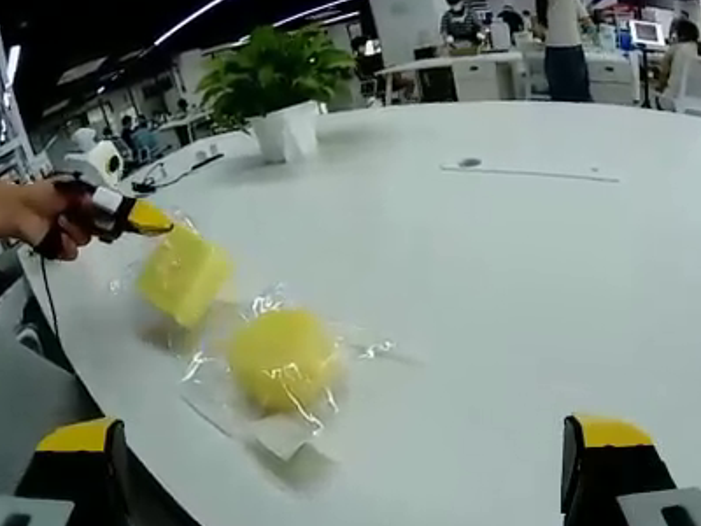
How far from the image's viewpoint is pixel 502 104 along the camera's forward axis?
931 mm

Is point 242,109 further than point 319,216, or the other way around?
point 242,109

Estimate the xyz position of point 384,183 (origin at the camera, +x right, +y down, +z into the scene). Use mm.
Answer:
(55, -128, 582)

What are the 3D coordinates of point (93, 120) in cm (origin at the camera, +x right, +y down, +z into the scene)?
(-449.3, -251.1, 498.4)

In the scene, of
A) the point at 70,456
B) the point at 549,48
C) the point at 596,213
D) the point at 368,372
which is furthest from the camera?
the point at 549,48

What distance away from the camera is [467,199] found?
47.0 centimetres

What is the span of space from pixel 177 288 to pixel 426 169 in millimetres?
434

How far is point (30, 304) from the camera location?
90.7cm

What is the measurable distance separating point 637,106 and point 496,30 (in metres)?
2.88

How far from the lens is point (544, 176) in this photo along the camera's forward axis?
1.577ft

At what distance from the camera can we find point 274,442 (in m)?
0.22

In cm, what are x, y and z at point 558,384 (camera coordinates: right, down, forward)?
(14.1, 8.3, 21.3)

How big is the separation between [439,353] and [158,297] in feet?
0.89

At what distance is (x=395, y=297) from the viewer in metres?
0.34

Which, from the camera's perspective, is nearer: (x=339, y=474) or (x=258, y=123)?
(x=339, y=474)

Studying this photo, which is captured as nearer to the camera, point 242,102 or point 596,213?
point 596,213

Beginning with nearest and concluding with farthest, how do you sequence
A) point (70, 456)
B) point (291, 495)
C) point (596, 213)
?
point (70, 456) → point (291, 495) → point (596, 213)

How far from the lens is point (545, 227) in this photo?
37.2 centimetres

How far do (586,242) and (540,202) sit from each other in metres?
0.10

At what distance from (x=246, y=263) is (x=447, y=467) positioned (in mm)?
353

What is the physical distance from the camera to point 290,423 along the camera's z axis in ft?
0.77

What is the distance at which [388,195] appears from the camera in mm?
537

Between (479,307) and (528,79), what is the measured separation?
309.0 centimetres
